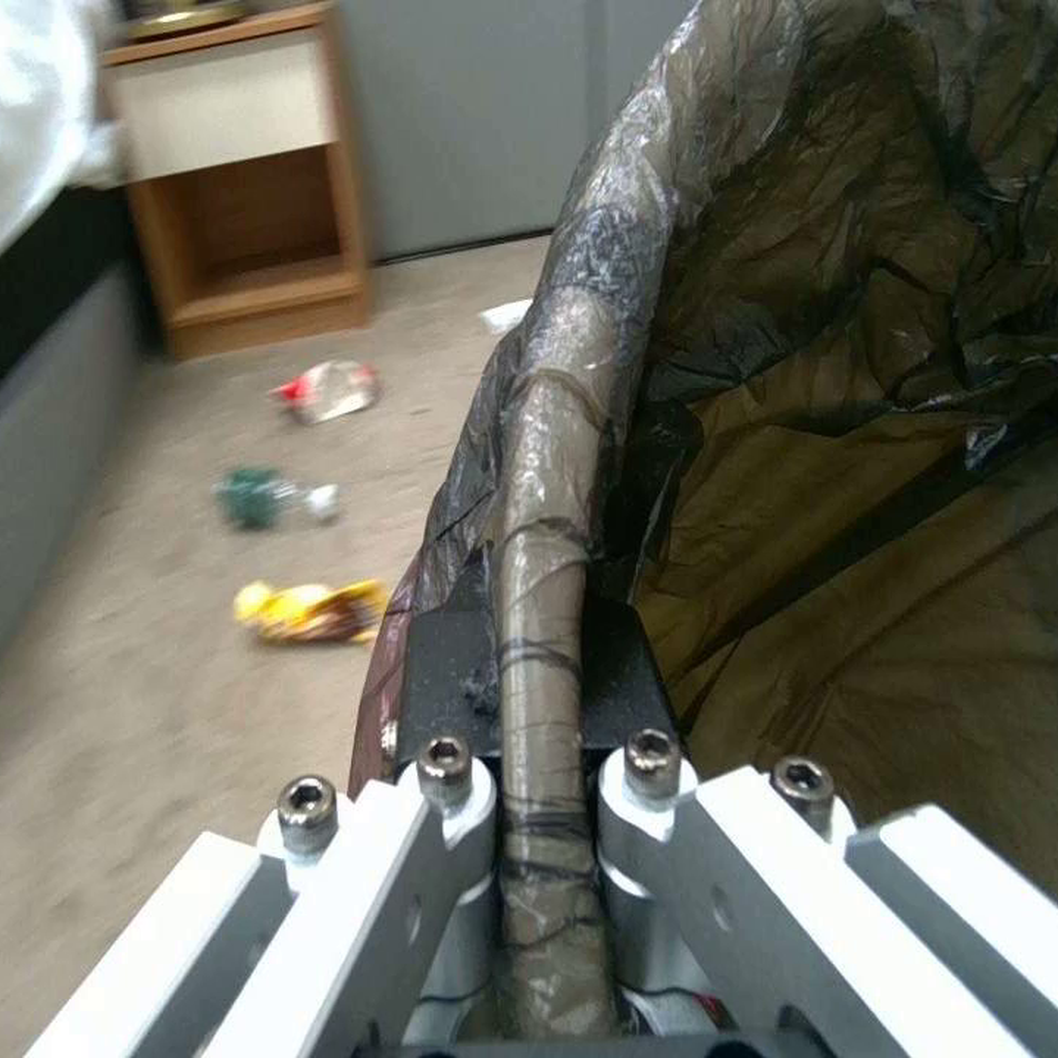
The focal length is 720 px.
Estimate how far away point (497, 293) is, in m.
1.39
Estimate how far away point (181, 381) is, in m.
1.29
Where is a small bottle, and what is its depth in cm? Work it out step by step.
Location: (253, 494)
Opposite edges: (216, 497), (337, 497)
Apparent span = 337 - 216 = 121 px
Real span ≈ 16.0 cm
Depth = focal length · real span / apparent span = 720 · 16.0 / 121 = 95.2 cm
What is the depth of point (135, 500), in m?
1.05
